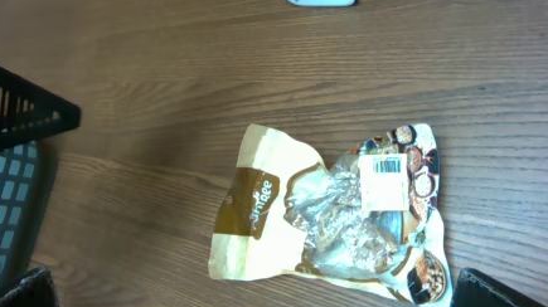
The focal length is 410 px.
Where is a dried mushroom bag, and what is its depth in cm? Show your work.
Location: (340, 224)
Opposite edges: (230, 189), (441, 218)
Size in the image = sqrt((441 - 230)^2 + (218 - 189)^2) = 213 px
Real size: about 20.6 cm
Depth = focal length * real size / size in the image = 410 * 20.6 / 213 = 39.7 cm
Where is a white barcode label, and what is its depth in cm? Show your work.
Location: (383, 167)
Opposite edges: (382, 155), (385, 211)
Size in the image = sqrt((385 - 382)^2 + (211 - 155)^2) = 56 px
Real size: about 4.9 cm
Depth = focal length * real size / size in the image = 410 * 4.9 / 56 = 35.9 cm
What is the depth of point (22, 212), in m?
0.617
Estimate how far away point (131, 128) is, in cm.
60.1
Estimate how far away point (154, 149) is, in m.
0.565
